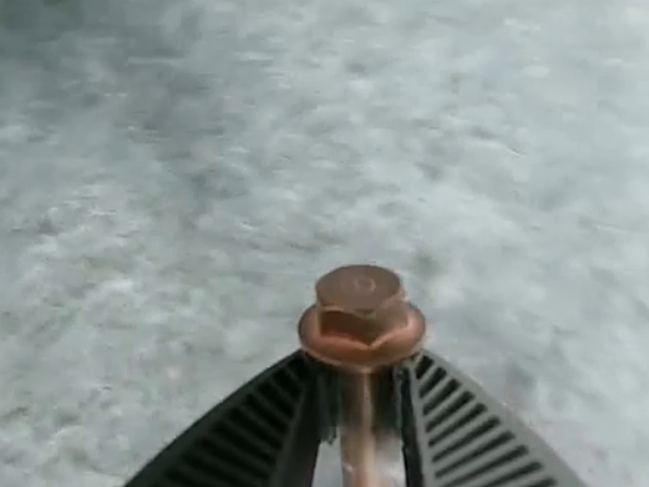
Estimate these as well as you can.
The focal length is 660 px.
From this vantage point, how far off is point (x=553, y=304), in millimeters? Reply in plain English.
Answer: 260 millimetres, roughly.
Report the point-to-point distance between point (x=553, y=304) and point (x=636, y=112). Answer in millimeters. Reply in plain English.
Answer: Around 94 millimetres, point to point.
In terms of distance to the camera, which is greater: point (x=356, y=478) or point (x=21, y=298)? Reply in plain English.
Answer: Point (x=21, y=298) is further away.
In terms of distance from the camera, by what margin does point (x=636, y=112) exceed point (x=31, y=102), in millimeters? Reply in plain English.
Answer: It's 77 millimetres deeper.
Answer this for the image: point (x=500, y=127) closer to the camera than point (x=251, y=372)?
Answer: no
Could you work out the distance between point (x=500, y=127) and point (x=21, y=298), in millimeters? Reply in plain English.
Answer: It comes to 179 millimetres.
